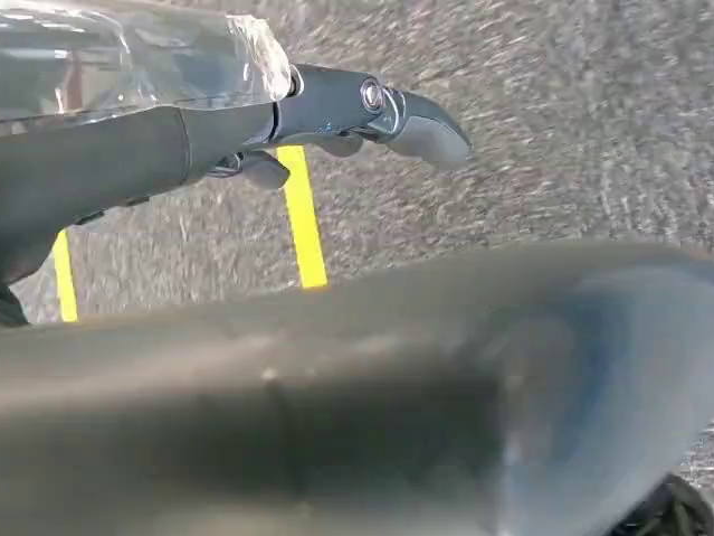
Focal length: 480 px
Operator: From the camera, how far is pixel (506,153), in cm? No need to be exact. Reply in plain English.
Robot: Looking through the camera, pixel (506,153) is about 55 centimetres away.
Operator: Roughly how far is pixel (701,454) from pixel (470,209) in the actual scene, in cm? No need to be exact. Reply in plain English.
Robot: The distance of pixel (701,454) from pixel (470,209) is about 35 centimetres.
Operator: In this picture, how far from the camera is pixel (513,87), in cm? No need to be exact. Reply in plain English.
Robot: In this image, the depth of pixel (513,87) is roughly 55 centimetres.
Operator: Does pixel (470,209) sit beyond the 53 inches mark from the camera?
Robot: no
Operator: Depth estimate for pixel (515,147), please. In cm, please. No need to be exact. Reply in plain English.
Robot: Measured from the camera, pixel (515,147) is 55 centimetres away.
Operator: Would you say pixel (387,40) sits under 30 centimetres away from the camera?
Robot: no
